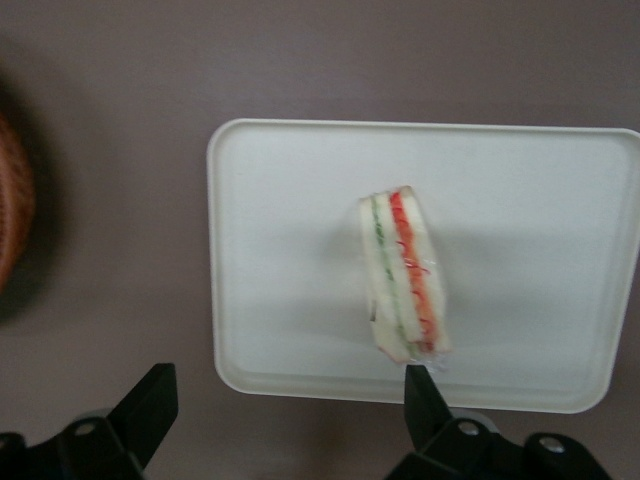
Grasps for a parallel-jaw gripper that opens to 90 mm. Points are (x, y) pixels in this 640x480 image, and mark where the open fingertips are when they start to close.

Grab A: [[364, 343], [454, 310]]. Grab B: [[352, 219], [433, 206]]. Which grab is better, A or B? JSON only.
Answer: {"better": "A", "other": "off_balance"}

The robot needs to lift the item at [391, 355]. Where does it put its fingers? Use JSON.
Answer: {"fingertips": [[354, 279], [448, 266]]}

